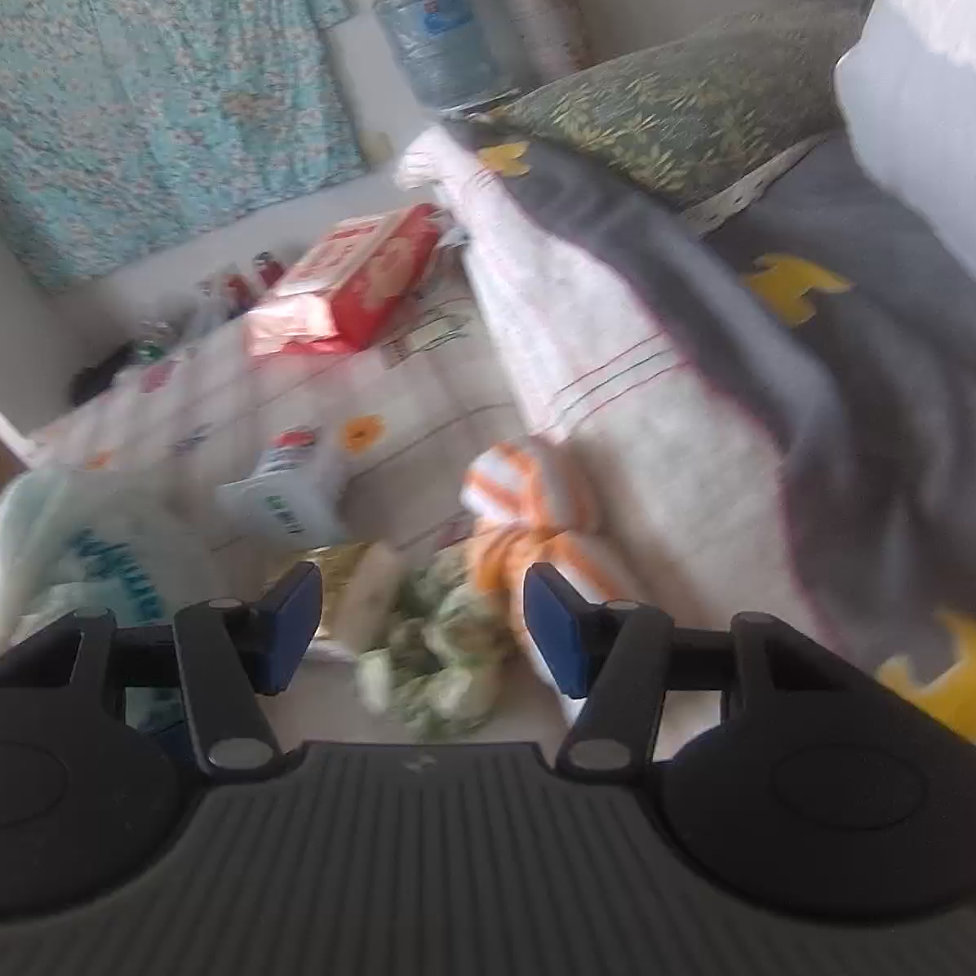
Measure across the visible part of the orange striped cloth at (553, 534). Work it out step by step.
Physical size ~ 5.6 cm
Endpoints: (481, 591), (596, 502)
Apparent size = sqrt((596 - 481)**2 + (591 - 502)**2) = 145 px
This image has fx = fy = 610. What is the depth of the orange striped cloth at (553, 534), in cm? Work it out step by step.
Distance from the camera = focal length * physical size / apparent size = 610 * 5.6 / 145 = 23.6 cm
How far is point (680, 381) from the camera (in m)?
0.235
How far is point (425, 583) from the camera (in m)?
0.256
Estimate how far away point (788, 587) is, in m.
0.163
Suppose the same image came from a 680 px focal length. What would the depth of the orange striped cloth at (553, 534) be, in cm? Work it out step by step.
Distance from the camera = focal length * physical size / apparent size = 680 * 5.6 / 145 = 26.3 cm
